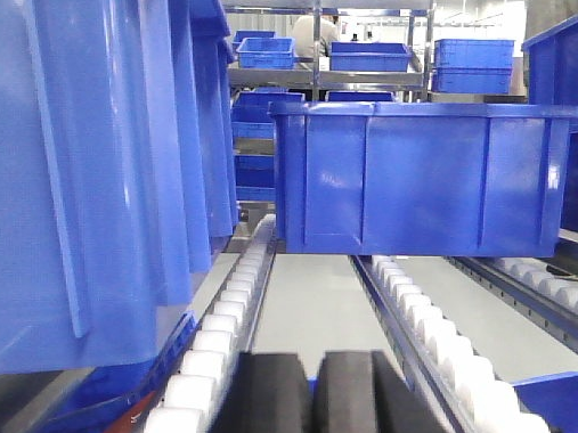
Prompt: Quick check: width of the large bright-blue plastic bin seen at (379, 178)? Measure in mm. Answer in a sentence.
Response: Measured across, the large bright-blue plastic bin seen at (379, 178) comes to 169 millimetres.

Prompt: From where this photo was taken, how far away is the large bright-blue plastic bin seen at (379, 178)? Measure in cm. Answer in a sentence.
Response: In camera coordinates, the large bright-blue plastic bin seen at (379, 178) has a depth of 63.6 centimetres.

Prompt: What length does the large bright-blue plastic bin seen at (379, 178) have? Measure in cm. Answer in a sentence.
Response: In real life, the large bright-blue plastic bin seen at (379, 178) is about 31.9 centimetres long.

